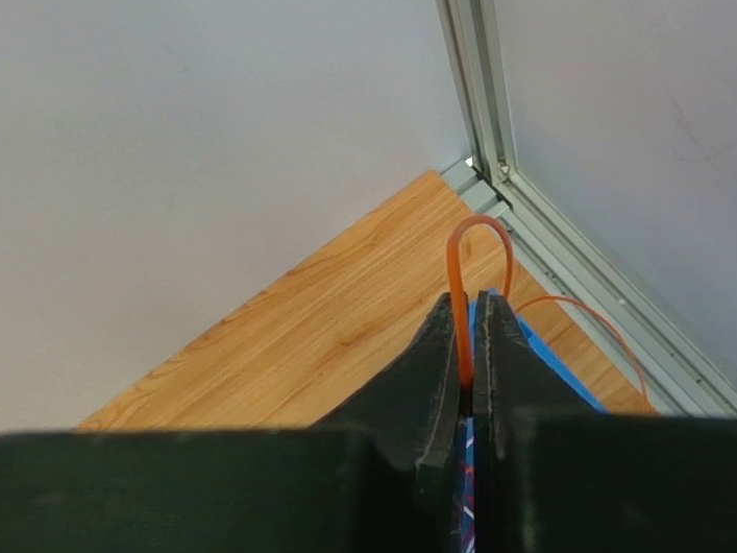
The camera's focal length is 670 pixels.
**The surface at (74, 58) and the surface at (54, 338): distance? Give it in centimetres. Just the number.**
22.3

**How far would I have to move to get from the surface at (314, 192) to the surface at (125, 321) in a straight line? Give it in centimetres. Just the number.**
17.0

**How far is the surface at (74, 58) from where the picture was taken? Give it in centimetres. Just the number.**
36.0

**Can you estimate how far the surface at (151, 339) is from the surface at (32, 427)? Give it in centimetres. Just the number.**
10.9

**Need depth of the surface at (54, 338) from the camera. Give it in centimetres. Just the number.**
50.7

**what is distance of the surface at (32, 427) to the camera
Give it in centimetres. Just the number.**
56.9

